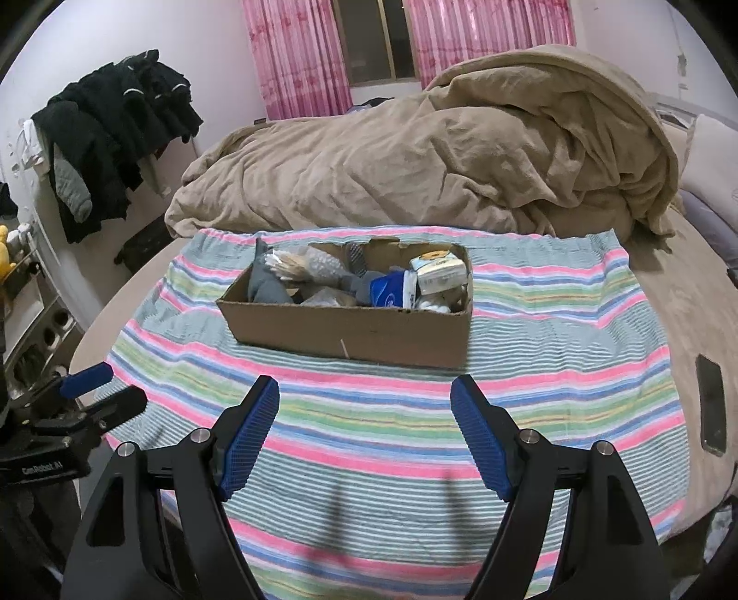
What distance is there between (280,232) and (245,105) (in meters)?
2.615

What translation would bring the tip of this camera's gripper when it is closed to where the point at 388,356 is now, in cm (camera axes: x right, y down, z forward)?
(2.0, 1.2, 12.7)

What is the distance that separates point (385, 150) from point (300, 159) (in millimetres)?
246

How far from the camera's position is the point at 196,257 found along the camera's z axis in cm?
47.6

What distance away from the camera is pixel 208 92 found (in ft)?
5.386

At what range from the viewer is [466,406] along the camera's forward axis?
0.097m

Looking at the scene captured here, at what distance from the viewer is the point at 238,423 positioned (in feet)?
0.261

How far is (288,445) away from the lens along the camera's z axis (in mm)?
213

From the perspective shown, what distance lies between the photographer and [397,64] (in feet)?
6.559

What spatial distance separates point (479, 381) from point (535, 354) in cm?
6.6

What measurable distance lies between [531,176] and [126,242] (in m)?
2.036

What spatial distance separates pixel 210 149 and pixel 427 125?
2.127 feet

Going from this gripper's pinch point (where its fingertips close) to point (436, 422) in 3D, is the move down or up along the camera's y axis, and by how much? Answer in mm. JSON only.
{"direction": "down", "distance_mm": 64}

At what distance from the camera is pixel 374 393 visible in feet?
0.822

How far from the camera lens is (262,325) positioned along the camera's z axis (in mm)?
274

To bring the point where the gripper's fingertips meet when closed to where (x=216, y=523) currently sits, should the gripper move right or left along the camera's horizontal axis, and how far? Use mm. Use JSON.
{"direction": "left", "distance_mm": 34}

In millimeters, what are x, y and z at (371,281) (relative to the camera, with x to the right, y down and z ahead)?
(7, -23, 303)

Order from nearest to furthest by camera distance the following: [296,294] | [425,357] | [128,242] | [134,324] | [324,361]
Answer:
[425,357], [324,361], [296,294], [134,324], [128,242]

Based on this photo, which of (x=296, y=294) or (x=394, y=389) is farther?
(x=296, y=294)

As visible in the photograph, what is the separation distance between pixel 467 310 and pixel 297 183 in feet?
1.506

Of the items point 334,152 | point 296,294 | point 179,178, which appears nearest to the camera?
point 296,294

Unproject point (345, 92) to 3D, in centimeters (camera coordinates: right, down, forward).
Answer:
(-18.5, -199.7, 215.8)

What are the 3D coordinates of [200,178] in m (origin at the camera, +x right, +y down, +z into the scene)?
(-0.463, -0.350, 0.648)

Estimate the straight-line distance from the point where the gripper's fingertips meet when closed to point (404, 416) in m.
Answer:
0.121

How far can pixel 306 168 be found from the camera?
0.543 metres

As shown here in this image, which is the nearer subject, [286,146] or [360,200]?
[360,200]
